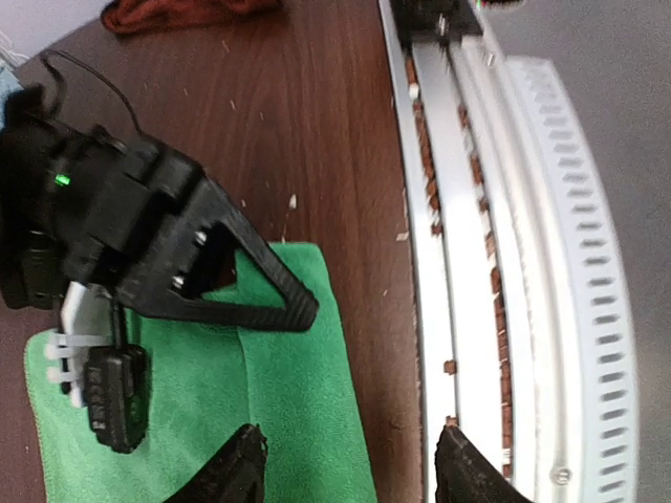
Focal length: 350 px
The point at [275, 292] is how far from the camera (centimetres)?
That's 17.8 cm.

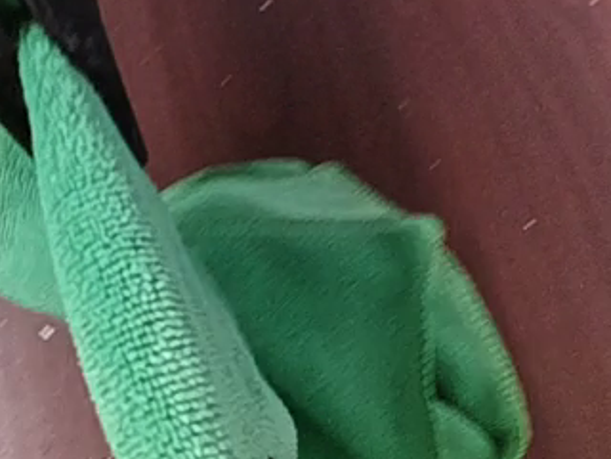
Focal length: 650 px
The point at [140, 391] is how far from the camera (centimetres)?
That's 7.3 cm.

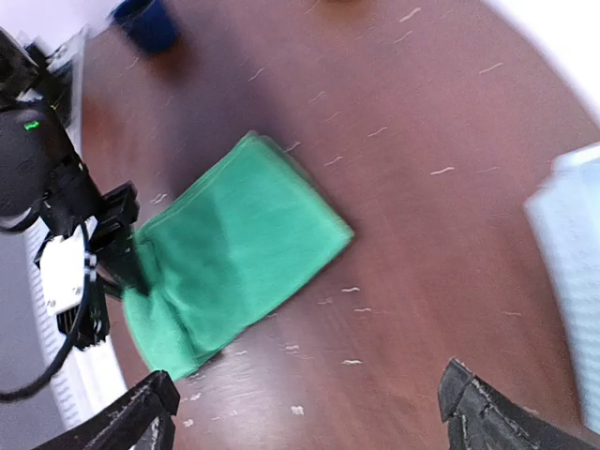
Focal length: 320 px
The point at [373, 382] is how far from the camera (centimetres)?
That's 26.7 cm.

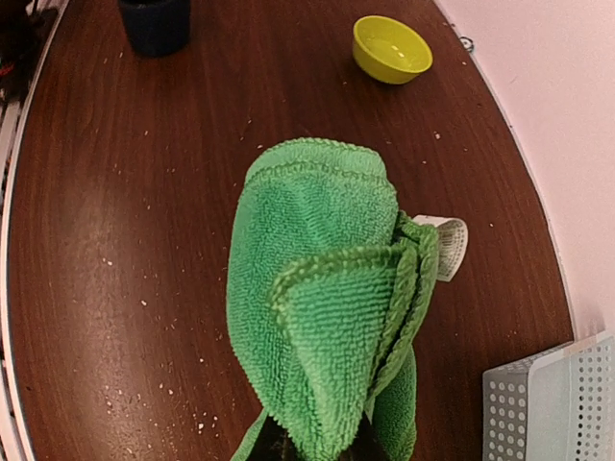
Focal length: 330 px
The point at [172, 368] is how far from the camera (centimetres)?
That's 25.1 cm.

